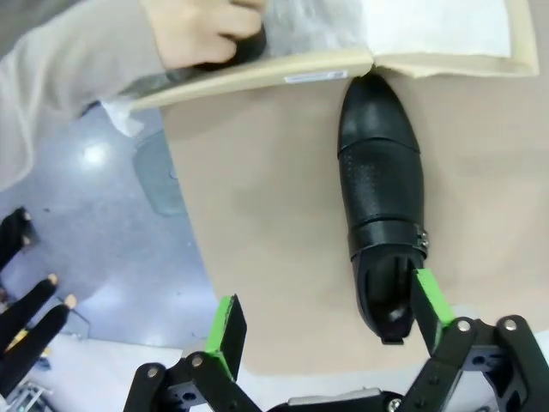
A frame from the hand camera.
Depth check: is the surface at x=159, y=225 in front of the surface at x=506, y=264 from the camera's point of view? Write 1 for yes and 0 for no.
0
Seen from the camera, which is farther off, the surface at x=60, y=372 or the surface at x=493, y=215?
The surface at x=60, y=372
What's the z-distance of the surface at x=301, y=221 from the camera?
36.7 centimetres
The surface at x=99, y=33 — depth?
16.1 centimetres
